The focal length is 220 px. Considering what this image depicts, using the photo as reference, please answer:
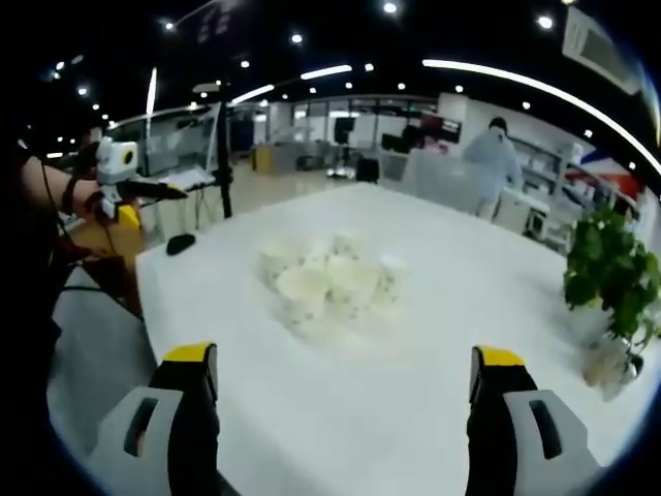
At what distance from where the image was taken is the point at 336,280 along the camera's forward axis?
31.0 cm

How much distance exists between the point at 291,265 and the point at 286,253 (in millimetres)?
27

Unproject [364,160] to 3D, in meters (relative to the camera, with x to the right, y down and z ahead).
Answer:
(0.475, -1.912, 4.333)

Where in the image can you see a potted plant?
[609, 269]

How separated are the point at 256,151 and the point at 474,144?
4.682m

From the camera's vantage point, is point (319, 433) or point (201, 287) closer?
point (319, 433)

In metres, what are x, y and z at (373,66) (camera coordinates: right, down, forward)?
(0.599, -3.480, 3.010)

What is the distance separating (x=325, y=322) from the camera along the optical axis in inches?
13.33

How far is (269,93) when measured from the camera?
14.958 feet

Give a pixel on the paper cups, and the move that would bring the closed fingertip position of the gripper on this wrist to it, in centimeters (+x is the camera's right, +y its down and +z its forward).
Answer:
(328, 277), offset (-2.9, -1.8, 18.9)

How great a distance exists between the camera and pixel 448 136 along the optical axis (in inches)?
94.13

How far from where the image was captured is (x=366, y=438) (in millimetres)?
180

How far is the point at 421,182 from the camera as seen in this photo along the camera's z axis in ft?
3.537

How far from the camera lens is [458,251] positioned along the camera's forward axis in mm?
587

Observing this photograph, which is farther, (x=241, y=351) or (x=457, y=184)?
(x=457, y=184)

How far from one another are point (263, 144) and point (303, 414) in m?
5.458

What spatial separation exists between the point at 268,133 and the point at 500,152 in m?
5.465

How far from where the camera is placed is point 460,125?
90.46 inches

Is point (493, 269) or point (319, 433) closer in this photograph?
point (319, 433)
